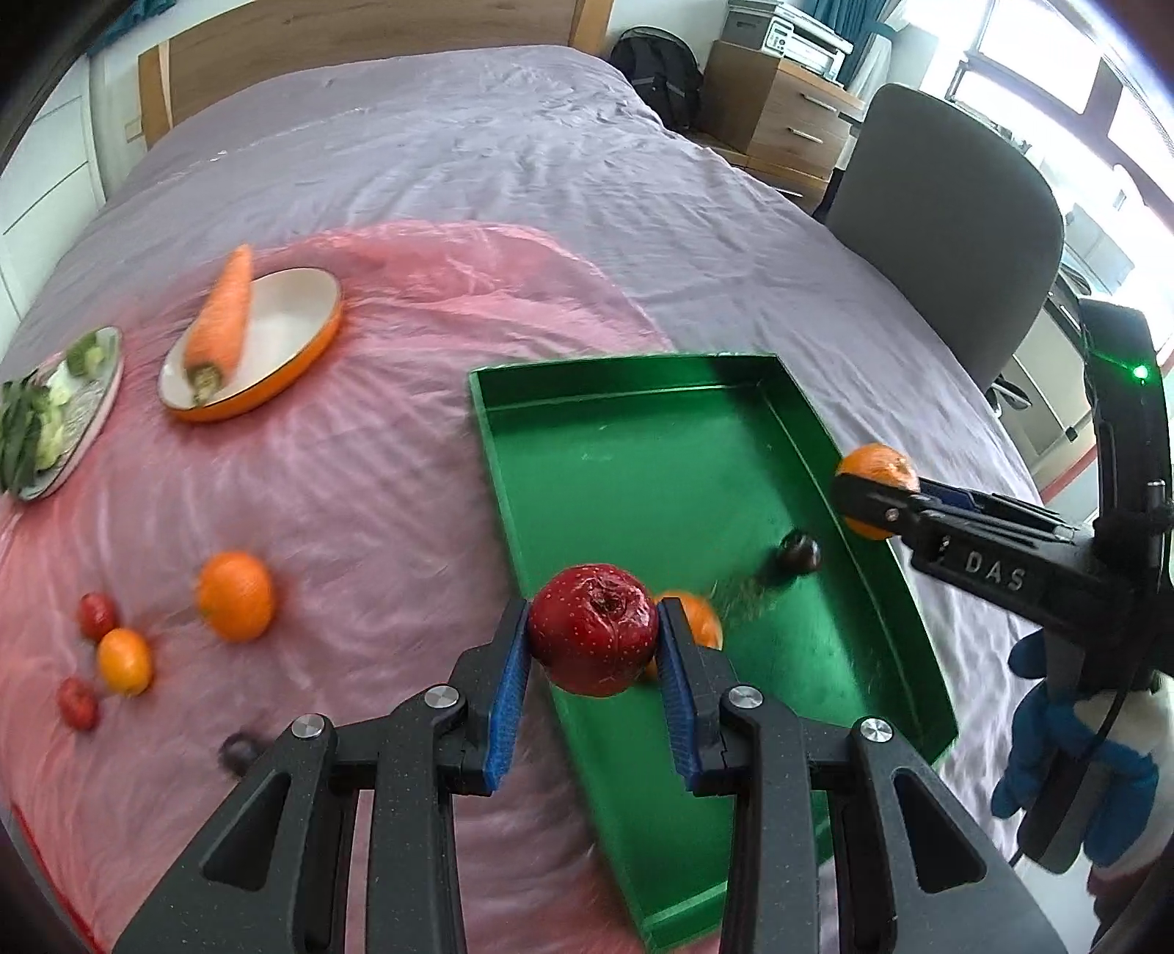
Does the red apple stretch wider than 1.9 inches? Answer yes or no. No
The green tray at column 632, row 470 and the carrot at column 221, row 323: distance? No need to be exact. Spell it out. Twelve inches
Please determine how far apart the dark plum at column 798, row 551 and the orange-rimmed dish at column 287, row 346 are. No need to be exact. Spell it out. Fifteen inches
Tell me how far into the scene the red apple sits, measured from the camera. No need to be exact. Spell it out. Four inches
